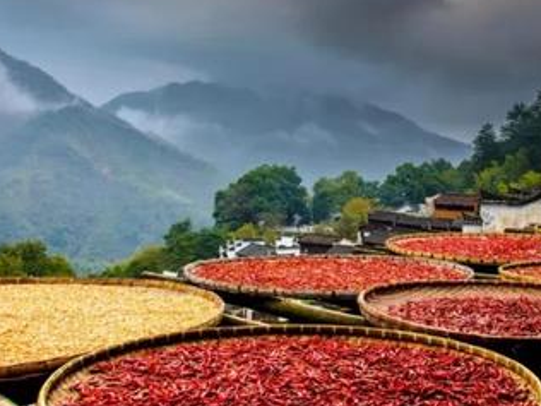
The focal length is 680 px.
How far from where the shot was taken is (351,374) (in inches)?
101

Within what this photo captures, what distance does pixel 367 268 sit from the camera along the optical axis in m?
5.53

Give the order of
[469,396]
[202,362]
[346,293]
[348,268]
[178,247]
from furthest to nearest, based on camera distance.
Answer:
[178,247]
[348,268]
[346,293]
[202,362]
[469,396]

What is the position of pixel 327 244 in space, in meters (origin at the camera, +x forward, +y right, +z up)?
(37.66, 3.21, -2.25)

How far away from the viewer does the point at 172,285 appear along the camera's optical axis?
15.2 ft

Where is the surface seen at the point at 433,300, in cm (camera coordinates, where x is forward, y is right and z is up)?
(398, 97, -58)

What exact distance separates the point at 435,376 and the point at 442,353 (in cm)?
30

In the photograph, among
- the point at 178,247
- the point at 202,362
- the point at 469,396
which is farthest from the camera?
the point at 178,247

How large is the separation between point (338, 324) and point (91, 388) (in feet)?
4.55

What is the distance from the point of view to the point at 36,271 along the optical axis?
5099cm

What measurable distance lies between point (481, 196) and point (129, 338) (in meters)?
21.8

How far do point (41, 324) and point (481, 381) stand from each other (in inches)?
92.1

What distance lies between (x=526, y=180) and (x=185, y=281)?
56.6 meters

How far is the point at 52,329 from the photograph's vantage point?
3.65 meters

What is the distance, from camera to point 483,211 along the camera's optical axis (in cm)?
2289

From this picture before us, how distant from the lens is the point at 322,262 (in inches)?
230

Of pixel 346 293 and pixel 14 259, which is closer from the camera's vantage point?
pixel 346 293

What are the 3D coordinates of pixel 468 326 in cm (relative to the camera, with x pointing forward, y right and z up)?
(328, 97, -60)

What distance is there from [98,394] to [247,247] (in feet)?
192

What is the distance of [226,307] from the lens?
4.17 m

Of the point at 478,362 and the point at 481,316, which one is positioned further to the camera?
the point at 481,316

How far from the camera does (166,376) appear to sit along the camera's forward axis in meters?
2.62

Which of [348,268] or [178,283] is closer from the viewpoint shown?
[178,283]
